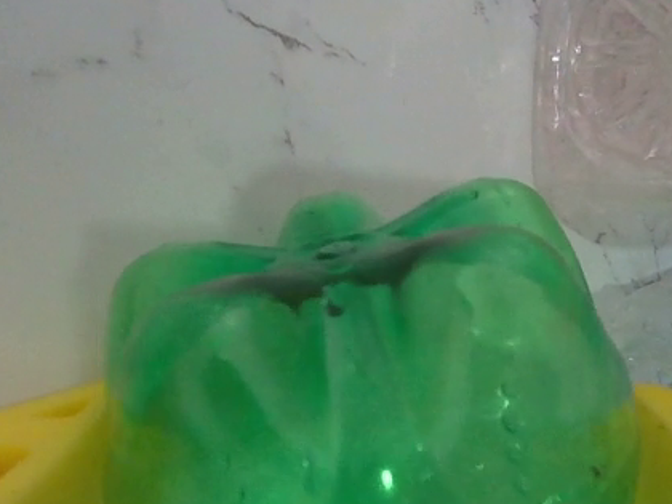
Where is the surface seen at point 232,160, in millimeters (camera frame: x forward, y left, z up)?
(99, 16, 14)

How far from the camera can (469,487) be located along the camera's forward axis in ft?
0.213

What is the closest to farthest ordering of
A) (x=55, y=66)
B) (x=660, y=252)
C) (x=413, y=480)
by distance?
(x=413, y=480), (x=55, y=66), (x=660, y=252)

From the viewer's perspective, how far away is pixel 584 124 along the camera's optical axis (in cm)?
11.9

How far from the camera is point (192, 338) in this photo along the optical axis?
0.068m

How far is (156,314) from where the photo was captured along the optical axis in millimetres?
72

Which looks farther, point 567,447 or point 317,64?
point 317,64

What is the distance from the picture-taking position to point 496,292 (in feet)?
0.224

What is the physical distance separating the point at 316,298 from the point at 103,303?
40 millimetres

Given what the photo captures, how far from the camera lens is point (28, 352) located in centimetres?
8.9

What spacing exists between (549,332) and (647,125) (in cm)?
5.6

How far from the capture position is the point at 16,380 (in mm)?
89

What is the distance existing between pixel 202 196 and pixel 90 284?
20mm

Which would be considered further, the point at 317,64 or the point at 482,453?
the point at 317,64

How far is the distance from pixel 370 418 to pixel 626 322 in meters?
0.086

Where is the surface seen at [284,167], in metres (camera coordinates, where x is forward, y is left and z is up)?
(0.102, 0.008, 0.014)

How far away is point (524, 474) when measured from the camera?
66mm

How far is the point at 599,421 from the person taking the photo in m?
0.071

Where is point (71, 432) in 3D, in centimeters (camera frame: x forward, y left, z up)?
(7.7, 3.1, -2.1)

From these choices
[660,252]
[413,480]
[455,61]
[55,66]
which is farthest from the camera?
[660,252]

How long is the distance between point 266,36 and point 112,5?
23 mm

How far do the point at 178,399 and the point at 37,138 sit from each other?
4.3 centimetres

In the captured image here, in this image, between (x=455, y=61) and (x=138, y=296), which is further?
(x=455, y=61)
